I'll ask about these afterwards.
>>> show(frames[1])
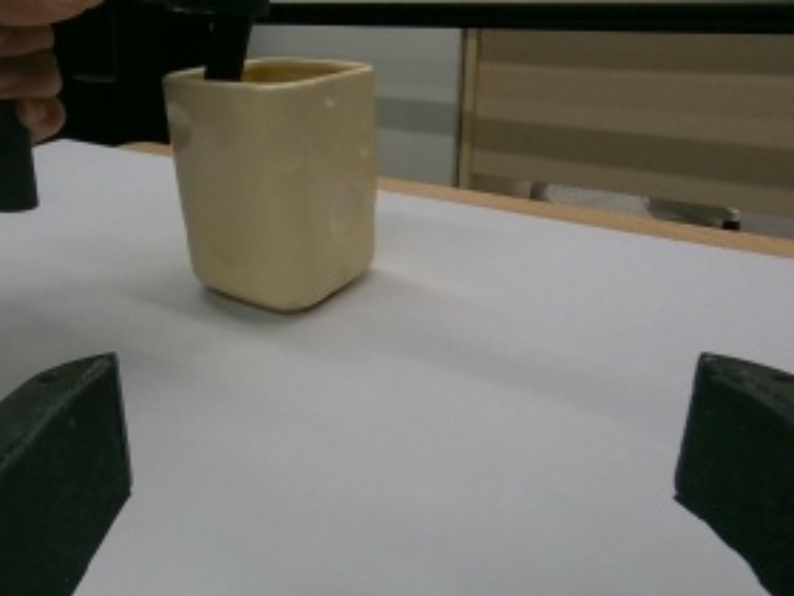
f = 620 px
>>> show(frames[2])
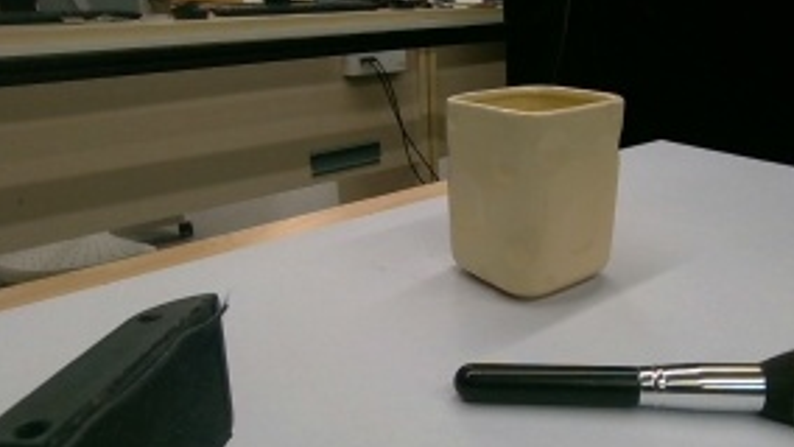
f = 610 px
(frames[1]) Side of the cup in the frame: left.
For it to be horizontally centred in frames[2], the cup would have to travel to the left.
